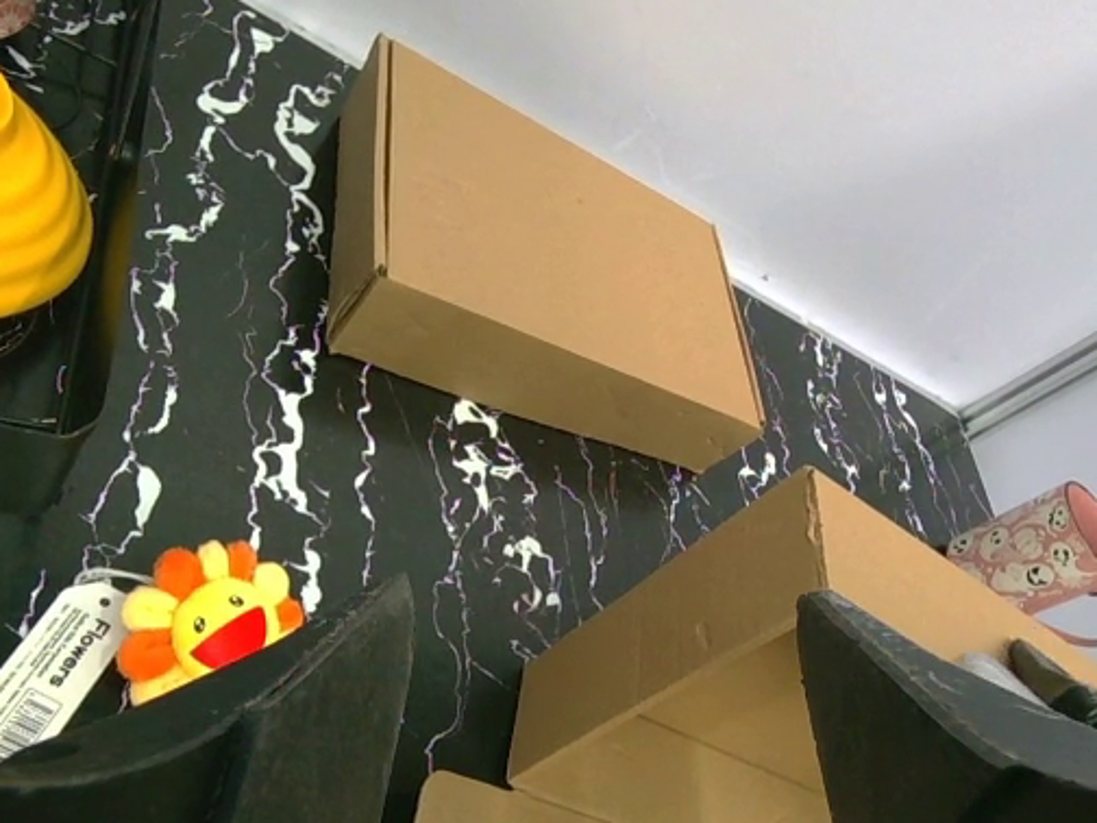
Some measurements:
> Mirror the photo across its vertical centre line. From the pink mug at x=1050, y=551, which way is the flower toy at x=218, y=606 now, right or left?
Right
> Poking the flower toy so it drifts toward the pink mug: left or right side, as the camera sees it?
Left
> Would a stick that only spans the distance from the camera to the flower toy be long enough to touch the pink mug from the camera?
No
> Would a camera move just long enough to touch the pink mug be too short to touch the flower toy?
No
